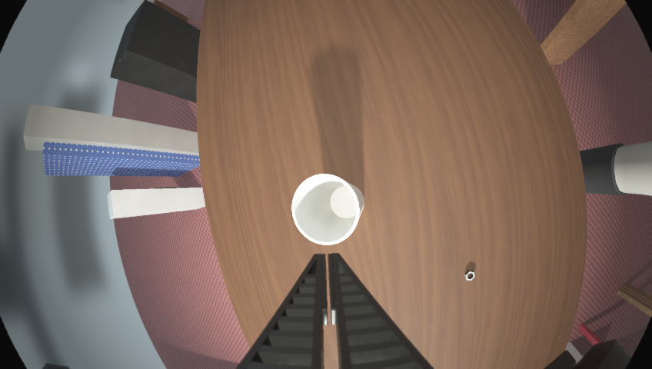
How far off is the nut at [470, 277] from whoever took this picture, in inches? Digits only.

9.2

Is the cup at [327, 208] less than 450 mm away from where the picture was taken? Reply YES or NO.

YES

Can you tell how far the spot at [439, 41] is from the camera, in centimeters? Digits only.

24.4

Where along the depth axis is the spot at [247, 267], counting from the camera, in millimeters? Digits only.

360

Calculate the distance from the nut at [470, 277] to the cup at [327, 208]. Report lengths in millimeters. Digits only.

224

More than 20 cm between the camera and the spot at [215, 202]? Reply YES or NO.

YES

